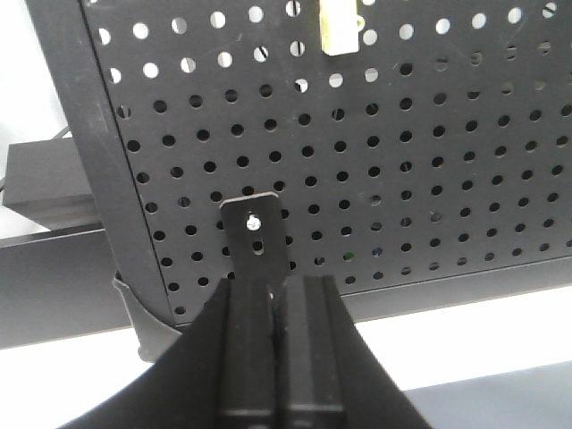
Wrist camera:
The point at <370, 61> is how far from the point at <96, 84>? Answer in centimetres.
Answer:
11.8
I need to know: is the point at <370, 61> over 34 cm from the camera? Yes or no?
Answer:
No
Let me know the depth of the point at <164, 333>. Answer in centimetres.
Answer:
24.4
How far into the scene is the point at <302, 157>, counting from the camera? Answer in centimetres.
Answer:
20.9
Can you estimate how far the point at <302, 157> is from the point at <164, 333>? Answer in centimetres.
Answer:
12.5
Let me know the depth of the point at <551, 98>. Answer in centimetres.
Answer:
20.7
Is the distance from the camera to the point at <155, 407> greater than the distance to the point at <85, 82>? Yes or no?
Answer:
No
